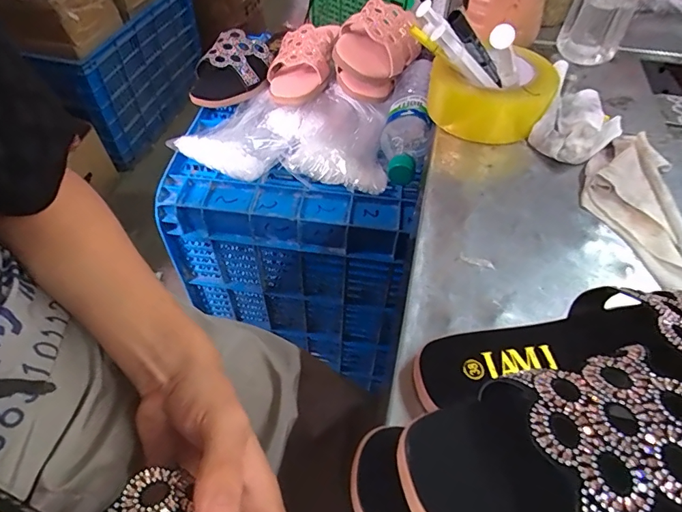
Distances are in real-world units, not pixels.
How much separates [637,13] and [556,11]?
0.133m

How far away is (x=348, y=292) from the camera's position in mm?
620

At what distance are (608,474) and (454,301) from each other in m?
0.163

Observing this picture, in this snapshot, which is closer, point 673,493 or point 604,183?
point 673,493

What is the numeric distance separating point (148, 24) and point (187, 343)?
155.9cm

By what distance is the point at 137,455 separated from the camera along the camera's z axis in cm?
28.8

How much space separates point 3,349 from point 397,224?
378 mm

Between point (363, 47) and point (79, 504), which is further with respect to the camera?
point (363, 47)

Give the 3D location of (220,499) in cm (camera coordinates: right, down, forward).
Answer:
(-5.4, 10.9, 19.7)

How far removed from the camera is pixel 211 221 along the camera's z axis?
542mm

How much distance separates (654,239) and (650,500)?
254 mm

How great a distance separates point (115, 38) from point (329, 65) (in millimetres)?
1102

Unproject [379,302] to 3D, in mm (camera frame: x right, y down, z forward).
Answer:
(55, 67, 625)

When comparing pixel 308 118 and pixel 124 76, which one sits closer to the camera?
pixel 308 118

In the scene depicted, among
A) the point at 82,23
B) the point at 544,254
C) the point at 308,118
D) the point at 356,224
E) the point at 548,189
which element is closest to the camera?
the point at 544,254

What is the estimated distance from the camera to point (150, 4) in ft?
4.887

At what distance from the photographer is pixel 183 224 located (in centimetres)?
55.0

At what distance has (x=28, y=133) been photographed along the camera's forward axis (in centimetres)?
28.9

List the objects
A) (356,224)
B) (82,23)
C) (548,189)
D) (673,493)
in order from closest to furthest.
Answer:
(673,493), (548,189), (356,224), (82,23)

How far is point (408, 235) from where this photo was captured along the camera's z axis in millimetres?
505

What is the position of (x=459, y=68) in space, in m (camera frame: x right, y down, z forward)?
(0.115, -0.182, 0.426)

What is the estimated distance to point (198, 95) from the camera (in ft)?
2.079

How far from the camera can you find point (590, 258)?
13.52 inches
